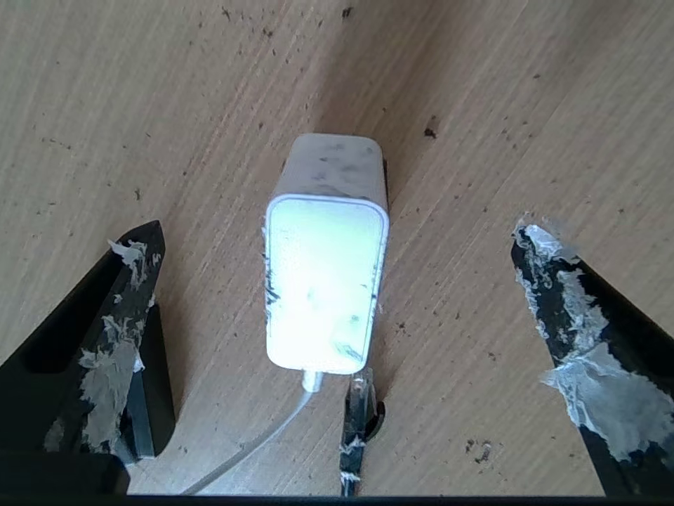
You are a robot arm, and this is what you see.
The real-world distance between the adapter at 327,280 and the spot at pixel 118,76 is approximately 10.7 cm.
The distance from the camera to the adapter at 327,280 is 11.3 cm.
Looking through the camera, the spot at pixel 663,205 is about 16.4 cm away.
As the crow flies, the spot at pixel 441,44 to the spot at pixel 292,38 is 4.8 cm.
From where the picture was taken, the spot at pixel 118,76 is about 15.2 cm away.
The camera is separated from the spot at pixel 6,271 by 17.1 cm.
